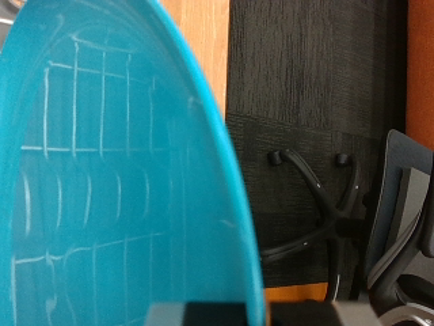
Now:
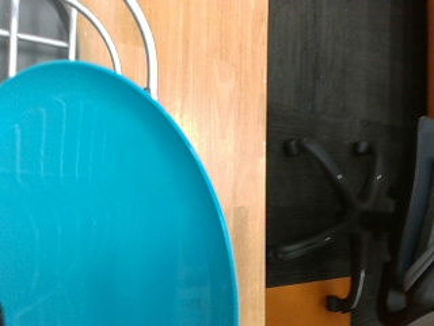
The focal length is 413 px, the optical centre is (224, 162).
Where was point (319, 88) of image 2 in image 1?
[303, 103]
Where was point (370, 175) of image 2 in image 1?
[349, 186]
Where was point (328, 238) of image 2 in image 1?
[306, 243]
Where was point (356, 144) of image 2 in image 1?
[337, 156]
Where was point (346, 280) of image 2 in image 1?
[324, 285]
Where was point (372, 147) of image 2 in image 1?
[352, 159]
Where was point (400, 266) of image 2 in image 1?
[368, 268]
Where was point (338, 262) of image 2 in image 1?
[317, 268]
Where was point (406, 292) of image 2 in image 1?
[369, 291]
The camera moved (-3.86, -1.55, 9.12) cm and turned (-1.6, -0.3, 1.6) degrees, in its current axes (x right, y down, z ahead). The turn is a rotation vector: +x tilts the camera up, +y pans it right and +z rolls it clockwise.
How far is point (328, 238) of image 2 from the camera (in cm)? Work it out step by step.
Same point in image 1: (306, 243)
Lens distortion: small
With the camera's turn undone = (306, 243) rotated by (1.6, 0.3, -1.6) degrees = (310, 229)
Shift in x = 310 - 328 = -18 px
Pixels from centre = 310 - 224 = 86 px
Depth = (focal length × move right - pixels from centre × move ahead) / shift = (413 × (-3.86) - 86 × 9.12) / (-18) = (-1594.18 - 784.32) / (-18) = -2378.5 / (-18) = 132.1 cm
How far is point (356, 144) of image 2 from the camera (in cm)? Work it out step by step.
Same point in image 1: (337, 156)
Lens distortion: small
With the camera's turn undone = (337, 156) rotated by (1.6, 0.3, -1.6) degrees = (339, 141)
Shift in x = 339 - 356 = -17 px
Pixels from centre = 339 - 224 = 115 px
Depth = (focal length × move right - pixels from centre × move ahead) / shift = (413 × (-3.86) - 115 × 9.12) / (-17) = (-1594.18 - 1048.8) / (-17) = -2642.98 / (-17) = 155.5 cm
